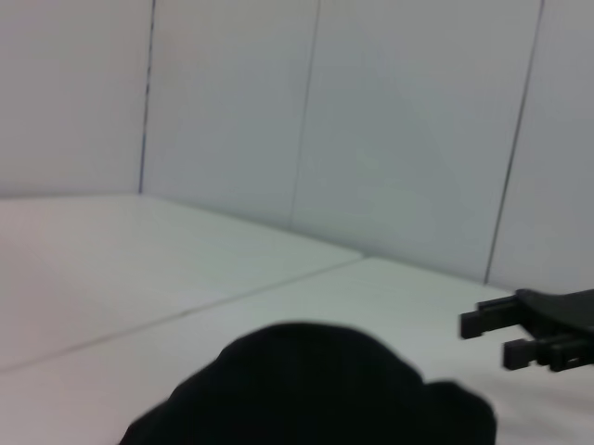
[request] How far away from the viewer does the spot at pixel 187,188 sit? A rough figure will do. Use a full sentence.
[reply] By my estimate, the spot at pixel 187,188 is 1188 mm from the camera.
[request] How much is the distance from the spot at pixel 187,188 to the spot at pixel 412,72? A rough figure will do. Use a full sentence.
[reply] The real-world distance between the spot at pixel 187,188 and the spot at pixel 412,72 is approximately 520 mm.
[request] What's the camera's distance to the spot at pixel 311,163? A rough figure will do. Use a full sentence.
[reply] From where the picture was taken, the spot at pixel 311,163 is about 1042 mm away.
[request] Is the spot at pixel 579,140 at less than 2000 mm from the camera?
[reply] Yes
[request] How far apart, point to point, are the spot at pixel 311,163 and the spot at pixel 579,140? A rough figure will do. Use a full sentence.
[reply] As the crow flies, the spot at pixel 311,163 to the spot at pixel 579,140 is 437 mm.
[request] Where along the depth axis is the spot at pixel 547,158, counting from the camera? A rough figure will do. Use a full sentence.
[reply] The camera depth at the spot at pixel 547,158 is 847 mm.
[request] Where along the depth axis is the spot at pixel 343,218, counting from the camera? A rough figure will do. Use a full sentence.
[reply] By my estimate, the spot at pixel 343,218 is 1025 mm from the camera.
